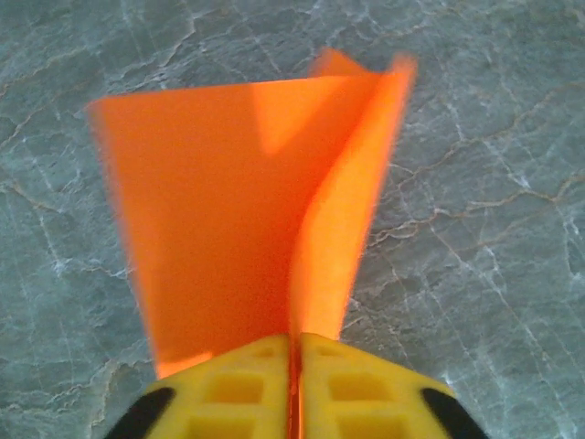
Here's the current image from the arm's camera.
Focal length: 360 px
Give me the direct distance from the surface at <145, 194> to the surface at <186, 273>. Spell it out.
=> three centimetres
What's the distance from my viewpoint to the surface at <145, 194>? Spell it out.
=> twelve centimetres
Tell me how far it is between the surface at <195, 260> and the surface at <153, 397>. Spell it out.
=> six centimetres
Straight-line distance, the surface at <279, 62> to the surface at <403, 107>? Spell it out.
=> four centimetres
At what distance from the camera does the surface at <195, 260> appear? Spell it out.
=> twelve centimetres
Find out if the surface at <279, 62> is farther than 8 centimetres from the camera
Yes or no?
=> yes
